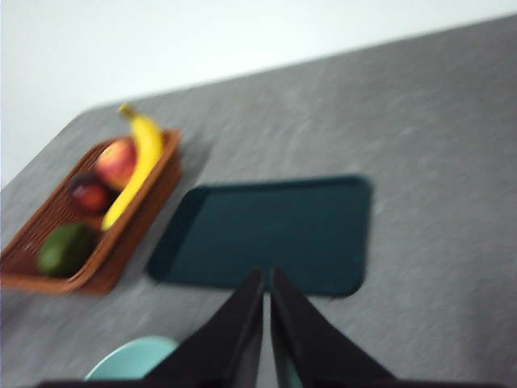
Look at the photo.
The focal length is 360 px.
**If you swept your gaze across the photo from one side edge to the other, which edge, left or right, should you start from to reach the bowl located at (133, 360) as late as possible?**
right

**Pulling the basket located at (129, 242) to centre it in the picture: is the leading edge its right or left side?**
right

